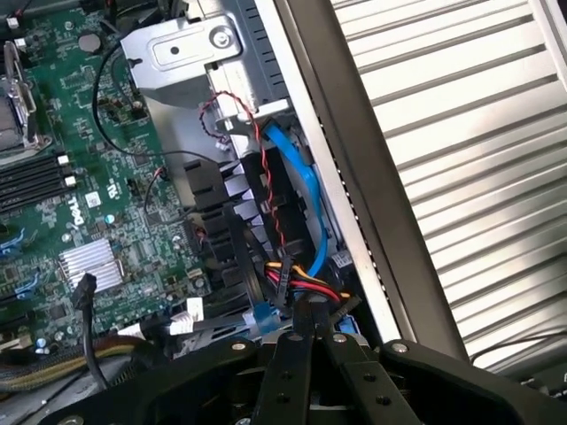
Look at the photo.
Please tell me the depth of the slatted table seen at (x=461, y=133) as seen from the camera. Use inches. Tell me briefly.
It's about 15.7 in away.

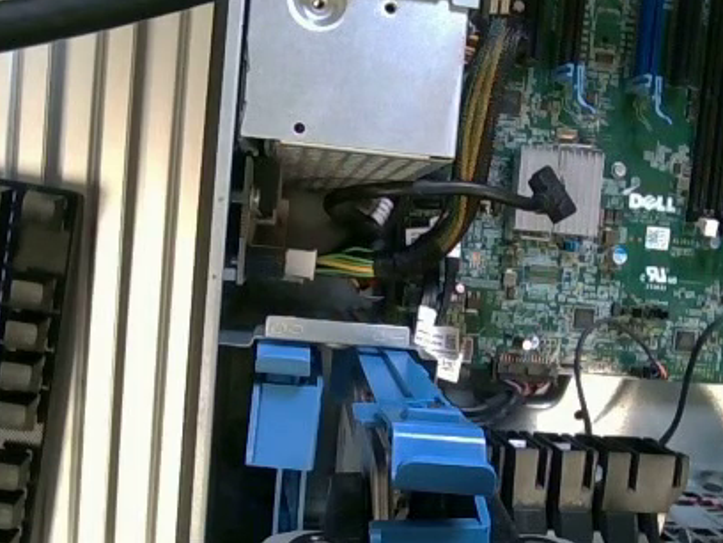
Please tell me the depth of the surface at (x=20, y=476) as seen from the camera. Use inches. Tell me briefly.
It's about 12.5 in away.

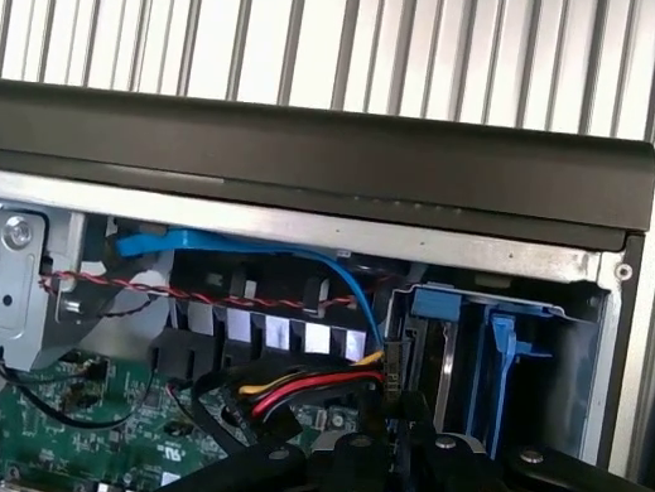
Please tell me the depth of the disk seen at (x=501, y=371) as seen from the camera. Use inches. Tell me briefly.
It's about 7.2 in away.

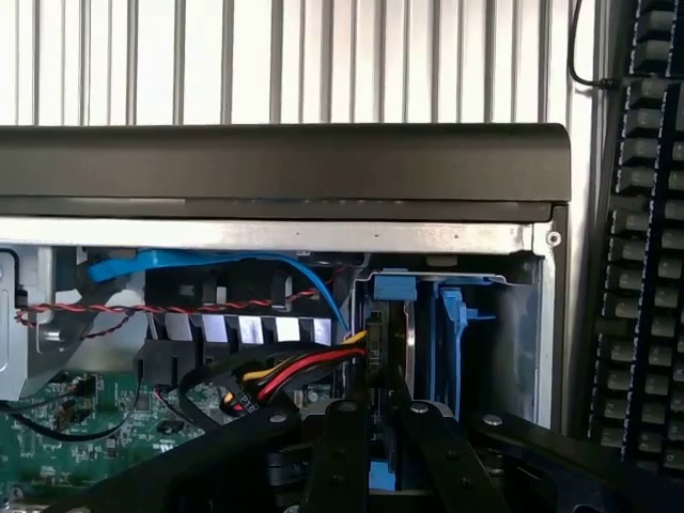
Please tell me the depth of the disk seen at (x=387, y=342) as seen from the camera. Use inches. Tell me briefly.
It's about 6.5 in away.

